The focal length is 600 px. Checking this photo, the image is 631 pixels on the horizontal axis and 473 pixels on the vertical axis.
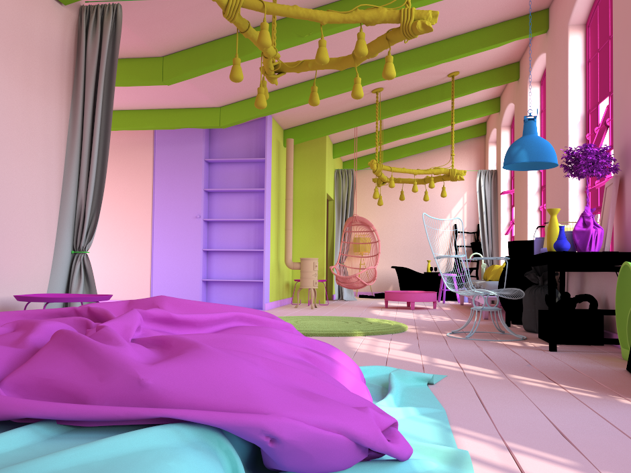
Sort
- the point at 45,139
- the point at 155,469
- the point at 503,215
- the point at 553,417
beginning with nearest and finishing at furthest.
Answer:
the point at 155,469 → the point at 553,417 → the point at 45,139 → the point at 503,215

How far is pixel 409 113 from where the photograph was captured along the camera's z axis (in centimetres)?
1141

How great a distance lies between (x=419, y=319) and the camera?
7787 mm

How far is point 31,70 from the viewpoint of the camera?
4.26 metres

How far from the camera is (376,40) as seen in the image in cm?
455

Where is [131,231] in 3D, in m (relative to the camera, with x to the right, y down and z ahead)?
(-2.93, -0.08, 9.46)

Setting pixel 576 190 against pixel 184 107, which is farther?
pixel 184 107

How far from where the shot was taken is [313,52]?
24.4 ft

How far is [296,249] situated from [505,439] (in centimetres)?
908

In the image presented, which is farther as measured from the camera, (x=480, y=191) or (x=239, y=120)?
(x=480, y=191)

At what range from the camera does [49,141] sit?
447 centimetres

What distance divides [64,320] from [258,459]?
1.05 meters

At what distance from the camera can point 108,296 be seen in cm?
383

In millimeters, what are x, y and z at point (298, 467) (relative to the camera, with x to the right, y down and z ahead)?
(-47, 638, 1632)

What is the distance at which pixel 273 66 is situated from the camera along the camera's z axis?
5.24 m

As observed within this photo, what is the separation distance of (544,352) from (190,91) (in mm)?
5389

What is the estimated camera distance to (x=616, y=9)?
5.36 metres

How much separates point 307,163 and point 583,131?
18.1 ft

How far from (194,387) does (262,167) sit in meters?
8.04

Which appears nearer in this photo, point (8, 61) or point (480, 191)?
point (8, 61)

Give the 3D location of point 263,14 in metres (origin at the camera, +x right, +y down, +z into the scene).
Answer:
(-0.53, -2.27, 6.15)

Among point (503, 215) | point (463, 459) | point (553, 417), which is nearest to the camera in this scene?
point (463, 459)

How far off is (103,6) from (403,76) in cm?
532
